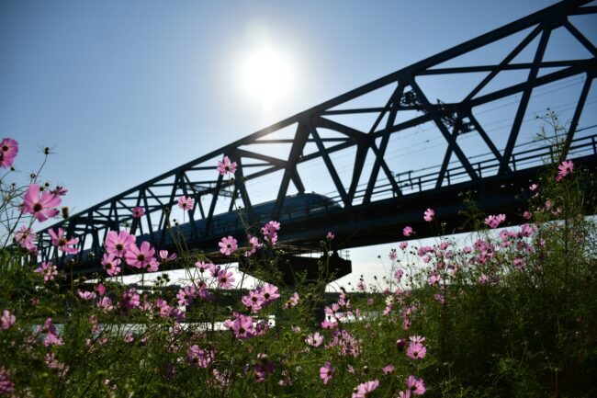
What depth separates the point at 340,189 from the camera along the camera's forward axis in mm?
15070

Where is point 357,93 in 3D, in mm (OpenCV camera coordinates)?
(2373, -4231, 15641)

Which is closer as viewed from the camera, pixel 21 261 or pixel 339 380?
pixel 21 261

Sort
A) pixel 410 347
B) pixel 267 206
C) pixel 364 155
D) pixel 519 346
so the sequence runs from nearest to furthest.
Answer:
pixel 410 347, pixel 519 346, pixel 364 155, pixel 267 206

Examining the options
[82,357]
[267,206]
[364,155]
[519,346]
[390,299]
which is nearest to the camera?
[82,357]

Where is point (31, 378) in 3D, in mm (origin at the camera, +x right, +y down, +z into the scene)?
(-916, 615, 1341)

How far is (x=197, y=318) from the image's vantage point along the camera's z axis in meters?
2.35

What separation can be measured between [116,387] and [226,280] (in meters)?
0.73

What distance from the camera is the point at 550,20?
11.4 meters

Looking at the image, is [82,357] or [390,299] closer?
[82,357]

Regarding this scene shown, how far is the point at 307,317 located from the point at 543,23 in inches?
501

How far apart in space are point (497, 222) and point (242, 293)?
3111mm

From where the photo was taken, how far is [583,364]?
8.93 feet

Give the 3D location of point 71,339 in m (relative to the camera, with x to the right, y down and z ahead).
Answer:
(-1.23, 0.76, 2.11)

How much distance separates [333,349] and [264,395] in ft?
2.47

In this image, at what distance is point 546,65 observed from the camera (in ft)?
40.1

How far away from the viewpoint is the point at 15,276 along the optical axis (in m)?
1.64

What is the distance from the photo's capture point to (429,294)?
13.5 feet

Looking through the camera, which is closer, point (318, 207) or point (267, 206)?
point (318, 207)

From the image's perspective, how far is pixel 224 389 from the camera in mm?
1585

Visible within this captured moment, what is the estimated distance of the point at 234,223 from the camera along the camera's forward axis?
23.8m

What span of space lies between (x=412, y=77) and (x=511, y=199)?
18.7 ft

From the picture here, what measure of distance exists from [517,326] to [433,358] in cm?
76
